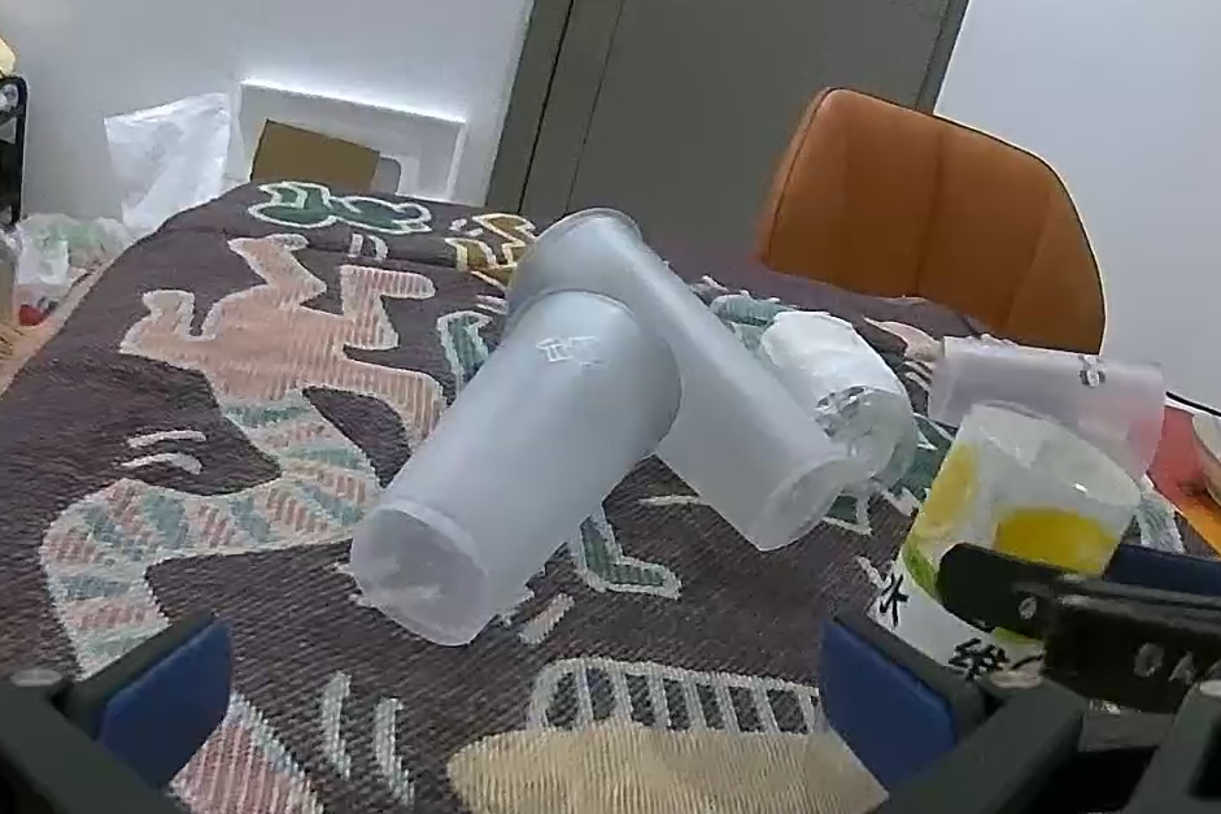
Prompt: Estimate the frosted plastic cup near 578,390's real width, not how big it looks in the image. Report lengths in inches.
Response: 2.5 inches

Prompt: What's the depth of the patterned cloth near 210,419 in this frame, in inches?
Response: 15.5 inches

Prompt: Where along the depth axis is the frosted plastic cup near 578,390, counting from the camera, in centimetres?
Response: 35.6 centimetres

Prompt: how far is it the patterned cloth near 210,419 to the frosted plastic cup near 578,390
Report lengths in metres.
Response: 0.157 metres

